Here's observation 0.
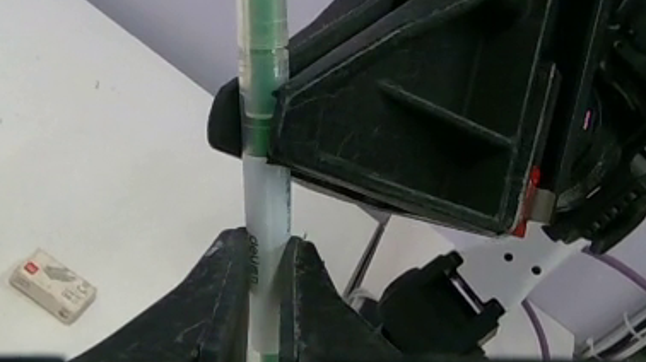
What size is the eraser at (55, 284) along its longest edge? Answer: Roughly 5.6 cm
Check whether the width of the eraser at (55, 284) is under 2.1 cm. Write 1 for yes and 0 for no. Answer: 0
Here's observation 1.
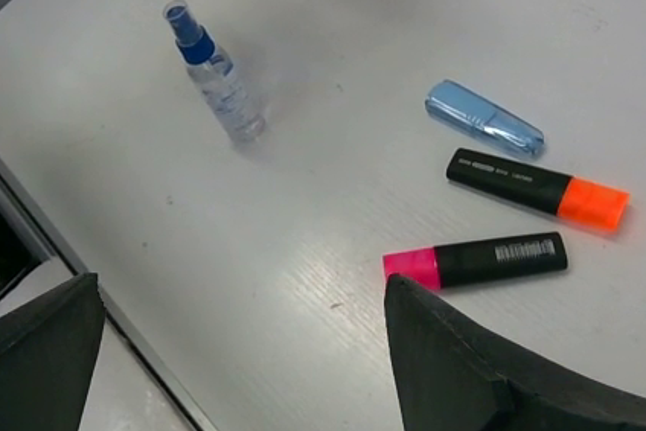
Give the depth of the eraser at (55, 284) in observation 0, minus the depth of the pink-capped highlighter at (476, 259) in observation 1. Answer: 12.7 cm
